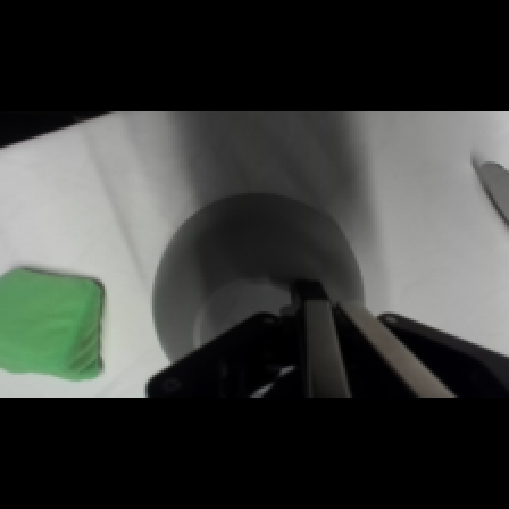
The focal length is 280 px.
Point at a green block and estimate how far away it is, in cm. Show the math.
Pixel: (51, 323)
Edges: (49, 373), (52, 275)
Apparent size = sqrt((52 - 49)**2 + (373 - 275)**2) = 98 px
Actual size ~ 7.6 cm
Depth = focal length * actual size / apparent size = 280 * 7.6 / 98 = 21.7 cm
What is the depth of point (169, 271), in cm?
19.1
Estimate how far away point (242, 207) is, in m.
0.20
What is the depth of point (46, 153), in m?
0.21
